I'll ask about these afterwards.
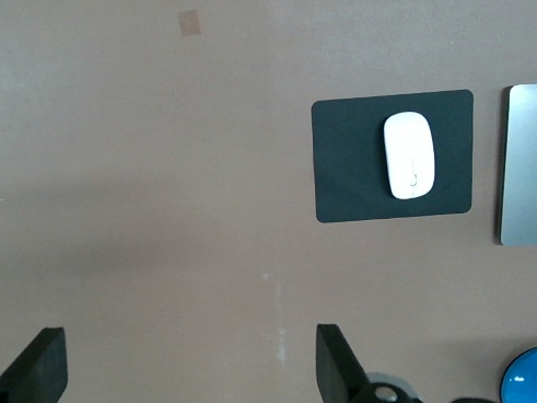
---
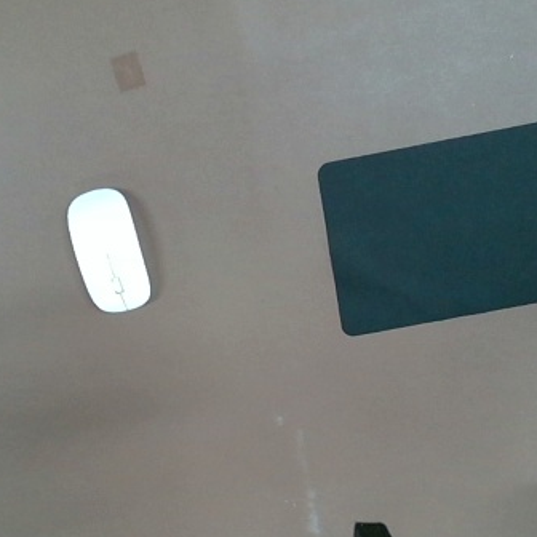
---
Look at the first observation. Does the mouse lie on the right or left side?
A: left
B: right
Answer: B
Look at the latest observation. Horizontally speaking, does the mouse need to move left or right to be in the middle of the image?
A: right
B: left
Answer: A
